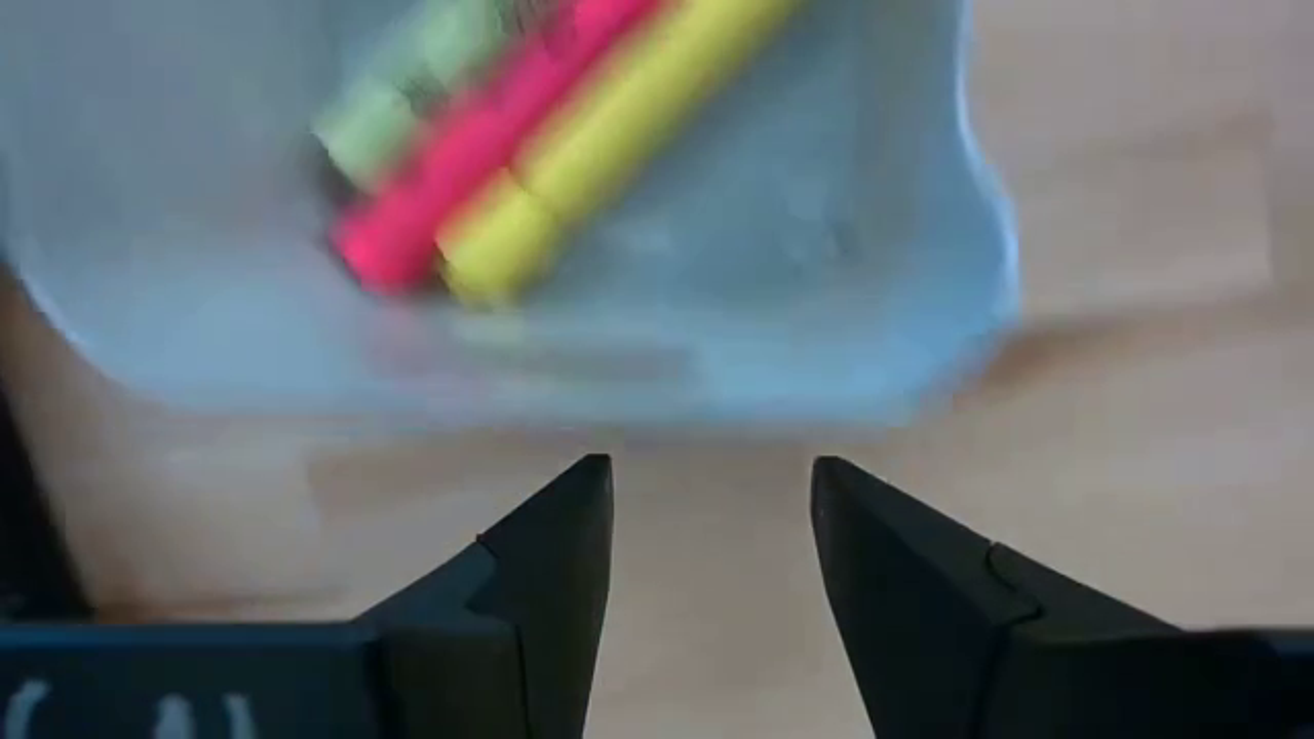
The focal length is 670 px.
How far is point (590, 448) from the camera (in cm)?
17.8
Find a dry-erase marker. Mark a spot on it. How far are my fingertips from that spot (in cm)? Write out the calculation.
Where the fingertips would meet: at (723, 492), depth ≈ 11.0 cm
Dry-erase marker: at (678, 60), depth ≈ 14.2 cm
Ahead = object depth - fingertip depth = 14.2 - 11.0 = 3.2 cm
Right of the fingertips ≈ -0.7 cm
Down from the fingertips ≈ -8.6 cm
Total distance = √(ahead² + right² + down²) = √(3.2² + (-0.7)² + (-8.6)²) = 9.2 cm
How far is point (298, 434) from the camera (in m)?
0.184
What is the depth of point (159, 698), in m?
0.035
